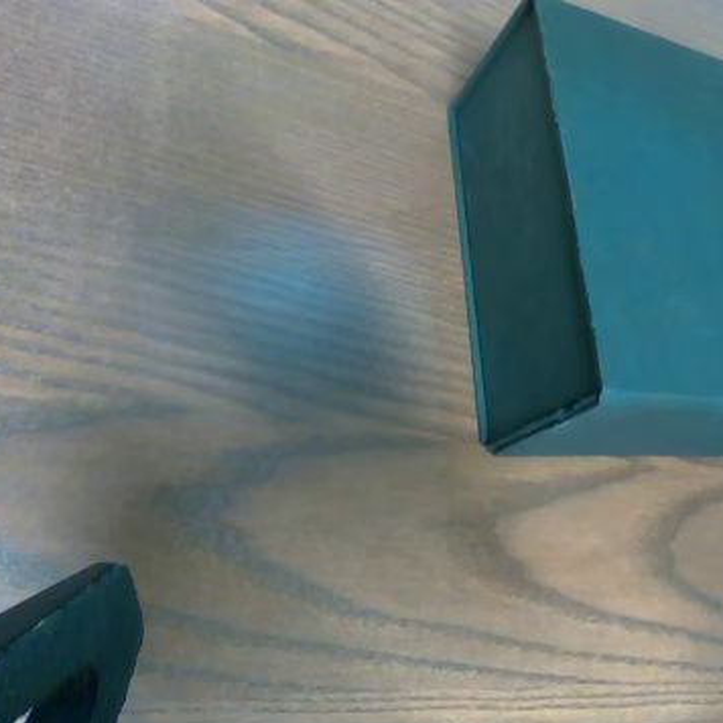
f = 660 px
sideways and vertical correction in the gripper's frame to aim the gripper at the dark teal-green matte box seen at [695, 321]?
right: 9.8 centimetres and down: 2.2 centimetres
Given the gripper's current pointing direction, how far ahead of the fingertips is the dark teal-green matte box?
~15.9 centimetres
